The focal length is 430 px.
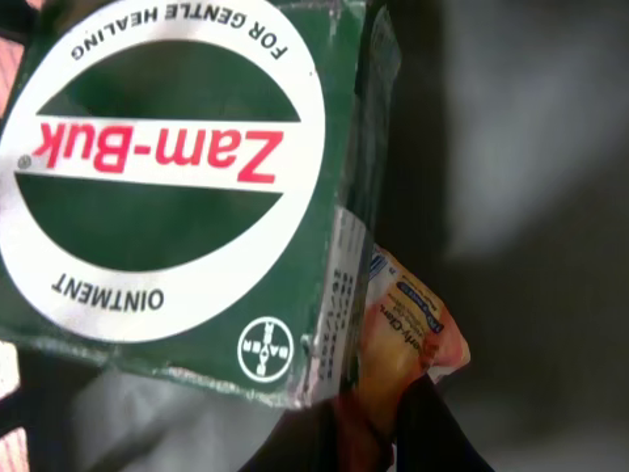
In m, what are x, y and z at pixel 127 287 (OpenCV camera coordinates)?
(-0.035, 0.010, 0.085)

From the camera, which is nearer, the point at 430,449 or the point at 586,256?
the point at 430,449

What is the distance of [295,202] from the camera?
0.254 ft

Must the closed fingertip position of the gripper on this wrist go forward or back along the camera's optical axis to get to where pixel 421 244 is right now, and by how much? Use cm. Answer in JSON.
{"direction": "forward", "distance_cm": 1.9}

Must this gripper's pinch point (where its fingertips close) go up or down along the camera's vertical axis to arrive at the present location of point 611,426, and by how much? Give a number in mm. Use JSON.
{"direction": "down", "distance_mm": 19}

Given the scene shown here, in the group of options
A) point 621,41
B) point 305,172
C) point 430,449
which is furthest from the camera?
point 621,41

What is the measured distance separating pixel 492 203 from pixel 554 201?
1.6 centimetres

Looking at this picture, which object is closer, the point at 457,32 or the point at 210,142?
the point at 210,142

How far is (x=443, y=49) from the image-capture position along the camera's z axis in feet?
0.36

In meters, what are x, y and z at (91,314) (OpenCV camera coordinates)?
(-0.043, 0.015, 0.086)

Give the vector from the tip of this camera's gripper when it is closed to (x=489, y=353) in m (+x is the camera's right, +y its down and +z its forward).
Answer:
(0.039, -0.002, 0.018)

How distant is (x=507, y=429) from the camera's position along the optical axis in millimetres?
114

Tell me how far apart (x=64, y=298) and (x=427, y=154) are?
0.293 feet

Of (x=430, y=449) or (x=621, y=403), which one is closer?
(x=430, y=449)

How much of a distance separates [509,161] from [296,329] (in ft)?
0.24

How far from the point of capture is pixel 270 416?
0.13m

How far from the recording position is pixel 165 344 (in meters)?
0.08

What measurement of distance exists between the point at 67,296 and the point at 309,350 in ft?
0.17

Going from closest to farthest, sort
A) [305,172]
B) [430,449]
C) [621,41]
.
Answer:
1. [430,449]
2. [305,172]
3. [621,41]

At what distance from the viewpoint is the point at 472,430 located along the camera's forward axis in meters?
0.12

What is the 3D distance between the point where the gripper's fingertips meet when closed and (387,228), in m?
0.04

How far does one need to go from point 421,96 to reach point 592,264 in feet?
0.21

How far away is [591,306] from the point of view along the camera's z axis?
0.11 metres

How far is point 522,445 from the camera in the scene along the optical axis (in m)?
0.11

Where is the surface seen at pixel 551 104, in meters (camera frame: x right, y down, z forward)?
(0.061, -0.034, 0.104)

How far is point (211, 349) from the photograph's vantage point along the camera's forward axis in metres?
0.08

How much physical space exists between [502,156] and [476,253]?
0.087ft
